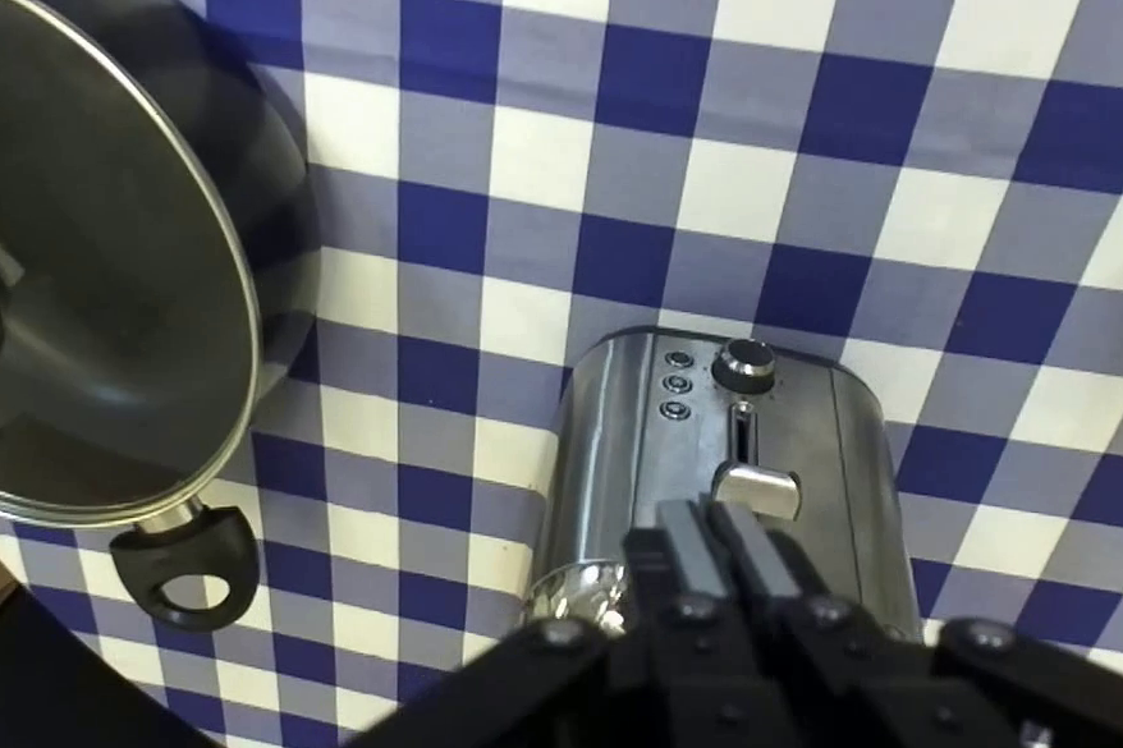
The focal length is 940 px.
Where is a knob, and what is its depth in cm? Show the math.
Location: (743, 366)
Edges: (711, 366), (774, 366)
Size in the image = 774 - 711 = 63 px
Real size ≈ 2.6 cm
Distance = focal length * real size / size in the image = 940 * 2.6 / 63 = 38.8 cm
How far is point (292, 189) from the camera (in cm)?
40.9
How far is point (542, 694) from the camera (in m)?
0.108
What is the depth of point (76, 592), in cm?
64.6
